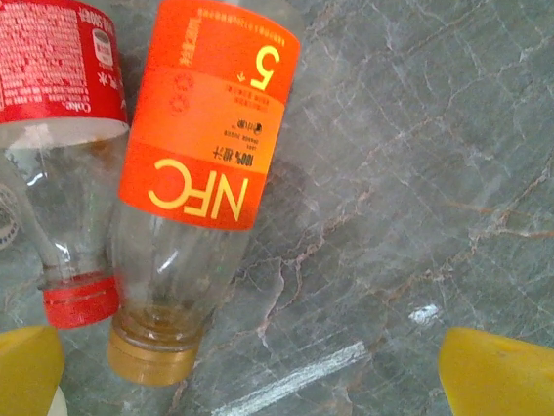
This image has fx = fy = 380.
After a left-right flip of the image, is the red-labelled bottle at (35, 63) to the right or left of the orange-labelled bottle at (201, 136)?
Right.
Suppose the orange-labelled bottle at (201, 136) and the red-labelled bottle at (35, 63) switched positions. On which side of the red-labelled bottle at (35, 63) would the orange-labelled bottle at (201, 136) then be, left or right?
Left.
